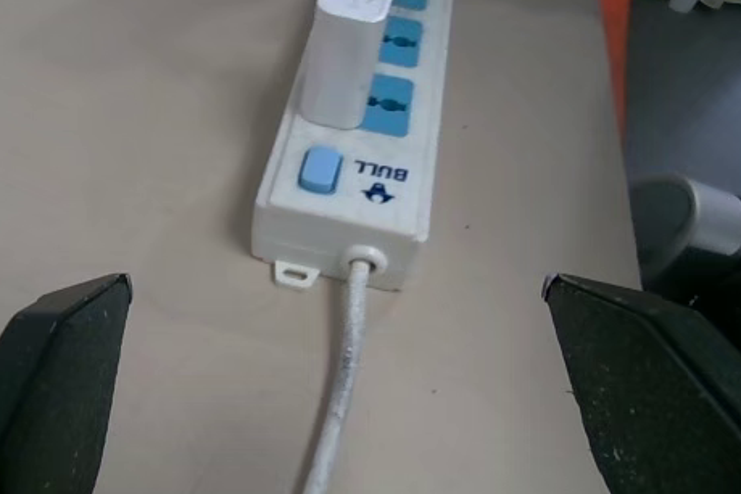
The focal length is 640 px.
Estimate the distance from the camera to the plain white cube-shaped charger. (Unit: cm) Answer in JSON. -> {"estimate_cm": 19.6}
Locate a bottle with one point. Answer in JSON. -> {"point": null}
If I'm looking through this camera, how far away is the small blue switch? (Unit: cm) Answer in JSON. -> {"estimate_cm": 20.8}
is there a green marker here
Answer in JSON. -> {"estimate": false}
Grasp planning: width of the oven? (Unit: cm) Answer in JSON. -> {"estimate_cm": null}
